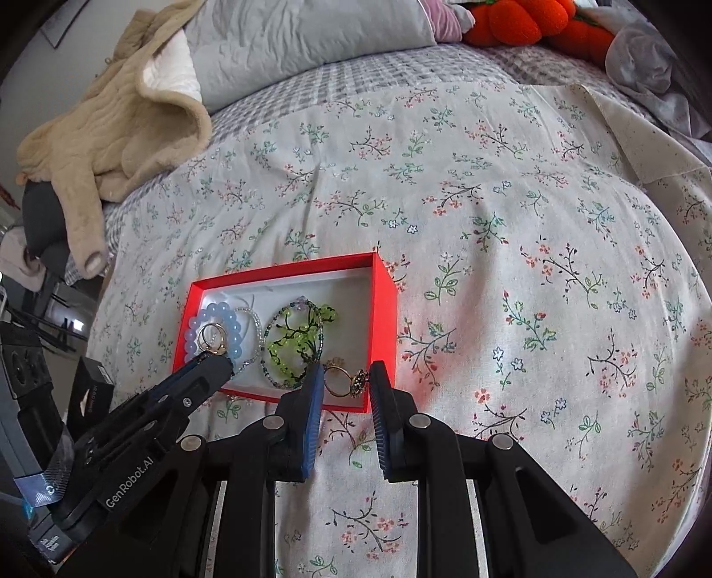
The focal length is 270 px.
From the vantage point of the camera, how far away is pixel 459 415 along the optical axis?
15.9 cm

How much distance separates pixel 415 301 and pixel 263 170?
303 millimetres

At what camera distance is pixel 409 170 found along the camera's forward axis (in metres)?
0.279

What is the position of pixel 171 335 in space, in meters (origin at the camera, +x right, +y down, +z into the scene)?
(-0.219, 0.043, 0.286)

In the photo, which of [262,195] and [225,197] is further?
[225,197]

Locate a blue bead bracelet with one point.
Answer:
(218, 311)

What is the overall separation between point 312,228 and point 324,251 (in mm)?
35

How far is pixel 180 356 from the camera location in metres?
0.206

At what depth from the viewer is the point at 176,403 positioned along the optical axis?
0.359ft

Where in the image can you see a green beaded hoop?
(293,342)

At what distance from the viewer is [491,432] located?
0.489ft

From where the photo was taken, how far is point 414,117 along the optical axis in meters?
0.289

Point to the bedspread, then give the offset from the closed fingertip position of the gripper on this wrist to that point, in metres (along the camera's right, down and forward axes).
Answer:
[534,266], offset (0.147, -0.063, 0.051)

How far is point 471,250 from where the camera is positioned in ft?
0.671

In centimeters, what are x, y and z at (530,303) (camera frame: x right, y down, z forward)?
(13.6, 0.2, 17.2)

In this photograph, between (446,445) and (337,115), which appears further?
(337,115)

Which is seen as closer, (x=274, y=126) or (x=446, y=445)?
(x=446, y=445)

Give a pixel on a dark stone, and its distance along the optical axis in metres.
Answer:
(345, 382), 0.156 metres

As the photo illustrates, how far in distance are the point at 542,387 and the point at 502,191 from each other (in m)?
0.177

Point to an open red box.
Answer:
(382, 321)

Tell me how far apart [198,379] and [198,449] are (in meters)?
0.079

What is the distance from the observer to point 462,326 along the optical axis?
0.603ft

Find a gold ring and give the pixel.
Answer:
(212, 339)
